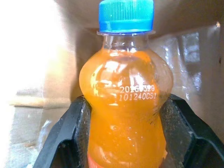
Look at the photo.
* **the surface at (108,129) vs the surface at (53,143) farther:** The surface at (108,129).
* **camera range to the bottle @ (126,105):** 7 centimetres.
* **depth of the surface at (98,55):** 8 centimetres.
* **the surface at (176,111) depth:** 7 centimetres.
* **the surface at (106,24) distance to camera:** 7 centimetres.
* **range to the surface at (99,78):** 8 centimetres.
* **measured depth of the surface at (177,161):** 7 centimetres.
